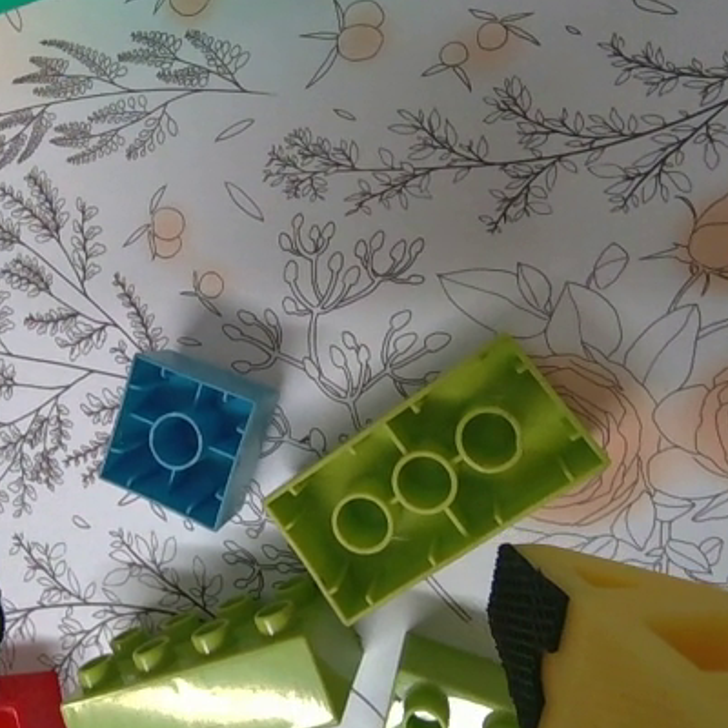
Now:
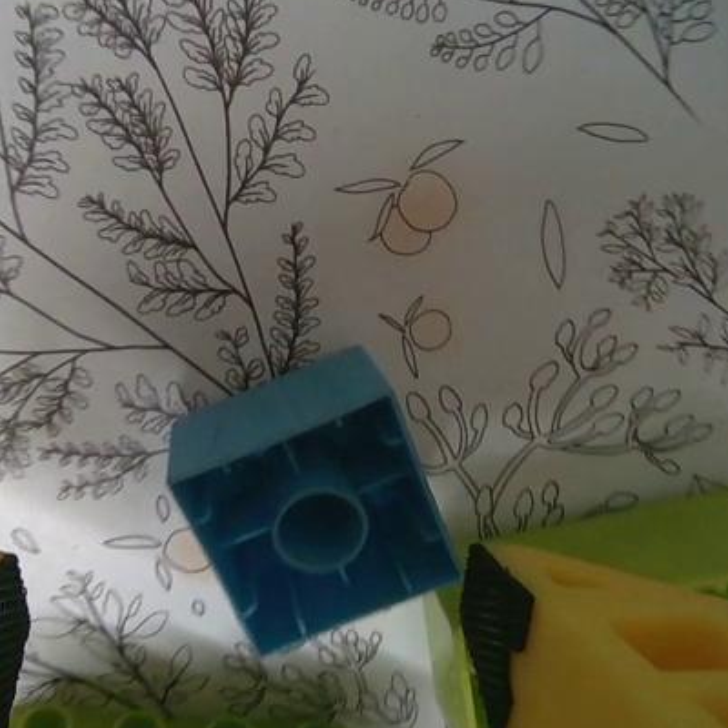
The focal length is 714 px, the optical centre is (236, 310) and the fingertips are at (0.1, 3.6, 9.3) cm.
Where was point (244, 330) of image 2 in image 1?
[121, 341]
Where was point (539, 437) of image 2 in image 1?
[315, 309]
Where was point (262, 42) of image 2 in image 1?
[59, 205]
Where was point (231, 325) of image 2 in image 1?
[114, 342]
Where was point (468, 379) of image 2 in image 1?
[250, 299]
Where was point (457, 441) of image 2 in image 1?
[268, 338]
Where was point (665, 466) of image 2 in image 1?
[411, 280]
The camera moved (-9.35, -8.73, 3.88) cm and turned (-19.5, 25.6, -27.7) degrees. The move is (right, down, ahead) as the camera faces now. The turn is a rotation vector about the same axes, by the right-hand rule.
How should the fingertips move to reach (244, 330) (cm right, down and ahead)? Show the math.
Same point in image 1: (121, 341)
Lens distortion: small
With the camera's turn undone = (121, 341) rotated by (19.5, -25.6, 27.7) degrees = (-202, -89)
Parallax in x = -202 − 244 = -446 px
Pixels from centre = -202 − 236 = -438 px
Depth = (focal length × move right − pixels from centre × move ahead) ÷ parallax = (714 × (-9.35) − (-438) × 3.88) ÷ (-446) = (-6675.9 − (-1699.44)) ÷ (-446) = -4976.46 ÷ (-446) = 11.2 cm
Right of the camera = (x − centre x) × depth ÷ focal length = (244 − 236) × 11.2 ÷ 714 = 0.1 cm
Down from the camera = (y − centre y) × depth ÷ focal length = (330 − 310) × 11.2 ÷ 714 = 0.3 cm
Offset = (right, down, depth) − fingertips = (0.1, 0.3, 11.2) − (0.1, 3.6, 9.3) = (0.0, -3.3, 1.9) cm
Between the fingers? no
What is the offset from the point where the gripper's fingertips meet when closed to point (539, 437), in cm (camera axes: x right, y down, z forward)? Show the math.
Same point in image 1: (315, 309)
Lens distortion: small
With the camera's turn undone = (315, 309) rotated by (19.5, -25.6, 27.7) degrees = (46, 14)
Parallax in x = 46 − 539 = -493 px
Pixels from centre = 46 − 236 = -190 px
Depth = (focal length × move right − pixels from centre × move ahead) ÷ parallax = (714 × (-9.35) − (-190) × 3.88) ÷ (-493) = (-6675.9 − (-737.2)) ÷ (-493) = -5938.7 ÷ (-493) = 12.0 cm
Right of the camera = (x − centre x) × depth ÷ focal length = (539 − 236) × 12.0 ÷ 714 = 5.1 cm
Down from the camera = (y − centre y) × depth ÷ focal length = (437 − 310) × 12.0 ÷ 714 = 2.1 cm
Offset = (right, down, depth) − fingertips = (5.1, 2.1, 12.0) − (0.1, 3.6, 9.3) = (5.0, -1.5, 2.7) cm
Between the fingers? no
